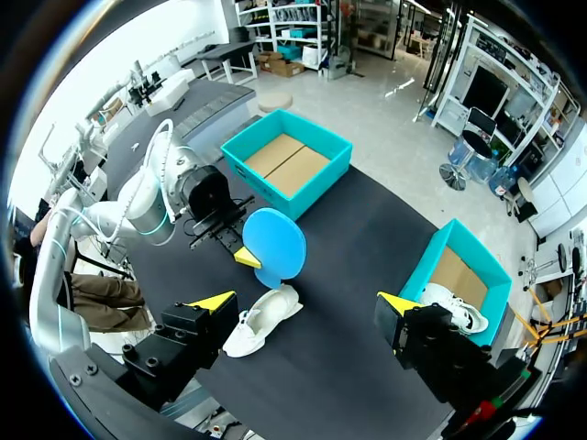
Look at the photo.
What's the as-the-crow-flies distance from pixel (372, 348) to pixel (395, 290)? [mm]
195 millimetres.
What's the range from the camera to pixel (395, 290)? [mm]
530 millimetres.
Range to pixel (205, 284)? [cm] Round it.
56 centimetres.
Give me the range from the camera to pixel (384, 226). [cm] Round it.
62 centimetres.
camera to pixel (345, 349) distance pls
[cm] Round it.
47 centimetres.
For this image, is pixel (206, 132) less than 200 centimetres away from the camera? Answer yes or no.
Yes.
